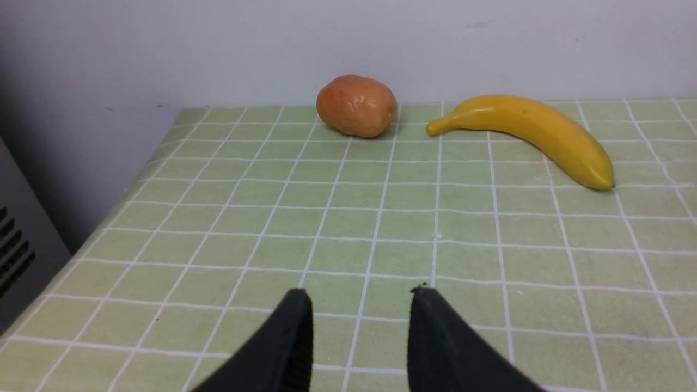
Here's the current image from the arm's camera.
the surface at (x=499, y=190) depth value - 42.0cm
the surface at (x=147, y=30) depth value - 56.0cm
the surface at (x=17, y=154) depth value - 72.2cm
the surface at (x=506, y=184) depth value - 42.4cm
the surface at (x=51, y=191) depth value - 76.3cm
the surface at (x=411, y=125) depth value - 52.7cm
